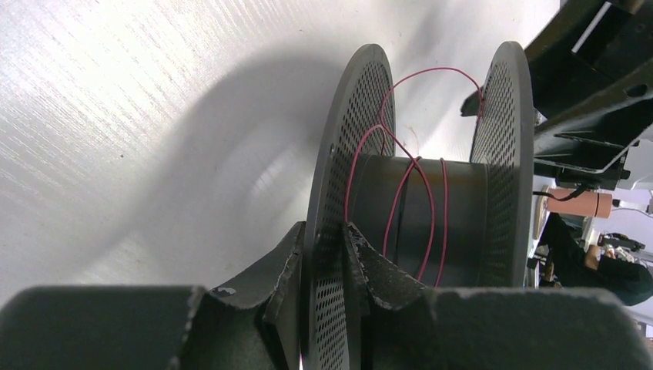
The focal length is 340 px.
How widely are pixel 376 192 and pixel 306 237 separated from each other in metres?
0.060

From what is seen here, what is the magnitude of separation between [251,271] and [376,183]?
3.77 inches

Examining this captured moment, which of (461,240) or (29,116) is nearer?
(29,116)

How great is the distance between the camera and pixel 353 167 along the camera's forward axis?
0.159 m

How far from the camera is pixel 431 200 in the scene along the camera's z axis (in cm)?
16.1

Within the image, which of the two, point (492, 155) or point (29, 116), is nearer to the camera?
point (29, 116)

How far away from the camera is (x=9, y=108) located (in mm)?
107

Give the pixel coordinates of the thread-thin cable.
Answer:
[446, 210]

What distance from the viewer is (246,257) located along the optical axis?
191 millimetres

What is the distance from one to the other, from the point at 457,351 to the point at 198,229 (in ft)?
0.514

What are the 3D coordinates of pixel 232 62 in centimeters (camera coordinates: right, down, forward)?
(-4.8, -6.1, 16.1)

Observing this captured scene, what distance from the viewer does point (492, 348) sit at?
0.098ft

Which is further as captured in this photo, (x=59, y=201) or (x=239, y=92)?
(x=239, y=92)

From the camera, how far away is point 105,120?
0.417ft

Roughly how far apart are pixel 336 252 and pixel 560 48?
242 millimetres

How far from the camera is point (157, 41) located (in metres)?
0.135

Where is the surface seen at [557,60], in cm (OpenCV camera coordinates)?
(17.5, -9.9, 25.6)

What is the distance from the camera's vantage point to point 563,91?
0.266m
